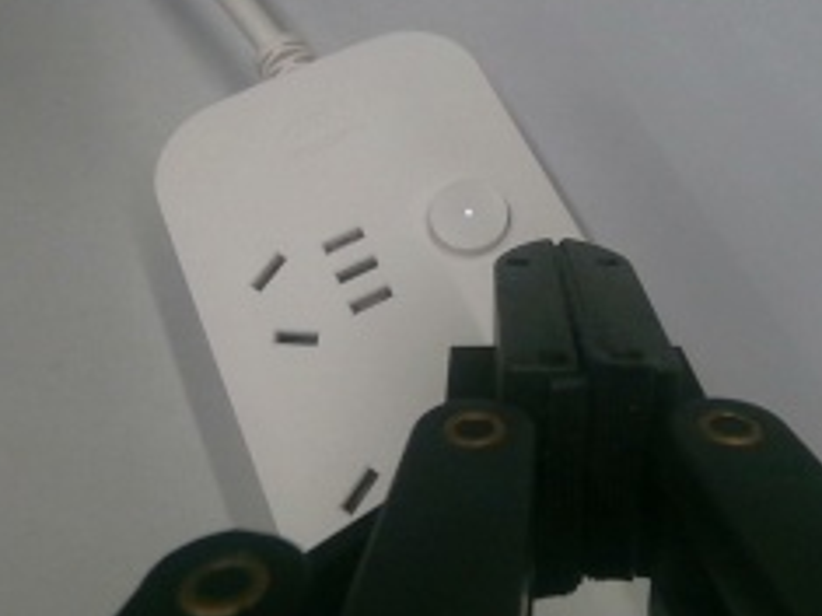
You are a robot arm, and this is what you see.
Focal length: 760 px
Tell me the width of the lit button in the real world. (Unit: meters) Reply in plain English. Just about 0.015 m.
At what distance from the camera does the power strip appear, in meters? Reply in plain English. It's about 0.134 m away.
